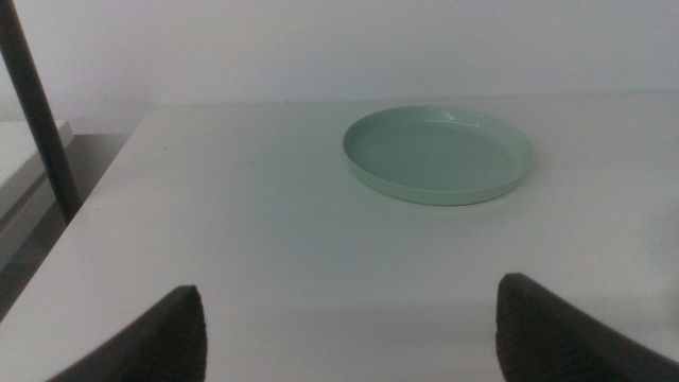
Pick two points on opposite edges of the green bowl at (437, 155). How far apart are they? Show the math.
True size ~ 18.4 cm
Opposite edges: (347, 155), (534, 155)
Apparent size = 534 - 347 = 187 px
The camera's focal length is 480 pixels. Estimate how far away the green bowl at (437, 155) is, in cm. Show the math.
Distance from the camera = focal length * true size / apparent size = 480 * 18.4 / 187 = 47.2 cm
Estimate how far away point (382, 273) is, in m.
0.351
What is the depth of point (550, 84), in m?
0.636
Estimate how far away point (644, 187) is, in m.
0.450
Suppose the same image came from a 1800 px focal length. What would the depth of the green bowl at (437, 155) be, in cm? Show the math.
Distance from the camera = focal length * true size / apparent size = 1800 * 18.4 / 187 = 177.1 cm
